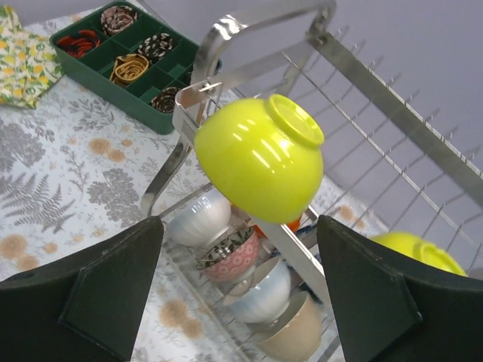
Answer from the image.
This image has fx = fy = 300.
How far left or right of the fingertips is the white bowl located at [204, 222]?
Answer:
Left: 5.7 cm
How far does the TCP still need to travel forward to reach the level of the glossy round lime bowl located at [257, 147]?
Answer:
6.4 cm
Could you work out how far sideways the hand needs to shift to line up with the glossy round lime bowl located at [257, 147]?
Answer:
Right: 1.2 cm
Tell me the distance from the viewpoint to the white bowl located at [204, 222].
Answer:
45.5 cm
